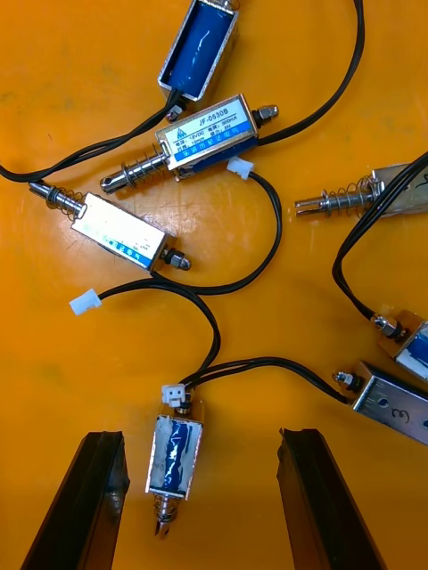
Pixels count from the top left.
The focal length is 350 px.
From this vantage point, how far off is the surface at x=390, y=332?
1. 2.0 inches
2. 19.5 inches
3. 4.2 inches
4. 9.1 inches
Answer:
3
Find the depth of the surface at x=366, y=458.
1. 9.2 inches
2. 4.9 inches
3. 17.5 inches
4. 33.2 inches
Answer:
2
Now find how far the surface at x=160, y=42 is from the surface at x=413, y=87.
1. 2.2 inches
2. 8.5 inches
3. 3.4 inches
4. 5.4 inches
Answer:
3
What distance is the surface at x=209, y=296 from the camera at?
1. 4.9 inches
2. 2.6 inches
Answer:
1
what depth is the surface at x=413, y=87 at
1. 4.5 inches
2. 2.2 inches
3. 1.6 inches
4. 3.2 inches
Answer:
1
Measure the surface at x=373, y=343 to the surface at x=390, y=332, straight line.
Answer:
0.5 inches
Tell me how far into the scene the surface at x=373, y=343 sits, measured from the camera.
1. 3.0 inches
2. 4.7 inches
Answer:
2
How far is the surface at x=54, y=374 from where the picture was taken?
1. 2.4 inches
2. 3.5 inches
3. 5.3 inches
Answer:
3
